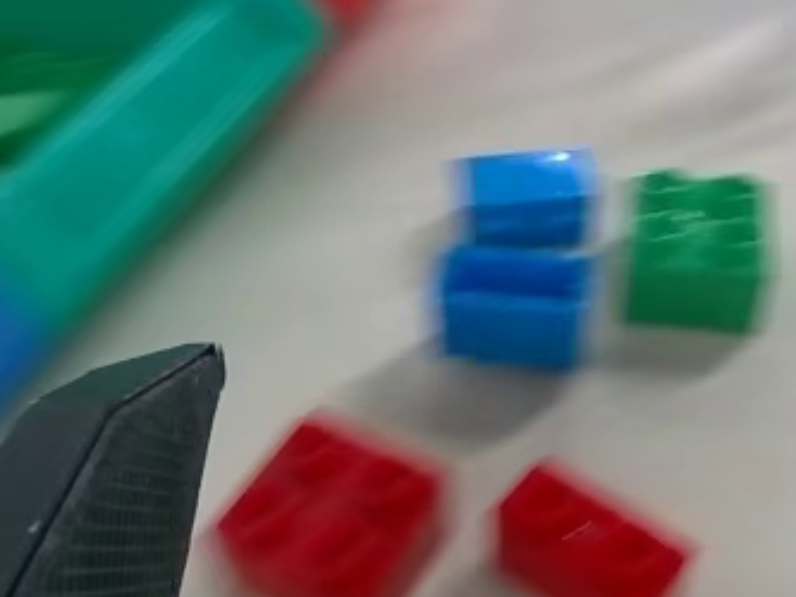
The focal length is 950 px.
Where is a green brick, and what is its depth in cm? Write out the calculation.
Location: (701, 261)
Opposite edges: (692, 326), (706, 179)
Size in the image = √((706 − 692)² + (326 − 179)²) = 148 px
Real size ≈ 3.6 cm
Depth = focal length × real size ÷ size in the image = 950 × 3.6 ÷ 148 = 23.1 cm
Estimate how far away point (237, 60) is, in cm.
25.0
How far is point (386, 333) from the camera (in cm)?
22.9
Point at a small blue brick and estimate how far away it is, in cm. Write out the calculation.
Location: (527, 199)
Opposite edges: (464, 199), (594, 199)
Size in the image = 594 − 464 = 130 px
Real size ≈ 3.2 cm
Depth = focal length × real size ÷ size in the image = 950 × 3.2 ÷ 130 = 23.4 cm
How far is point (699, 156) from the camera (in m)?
0.264
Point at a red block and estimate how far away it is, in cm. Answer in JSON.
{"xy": [574, 545], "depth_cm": 16.7}
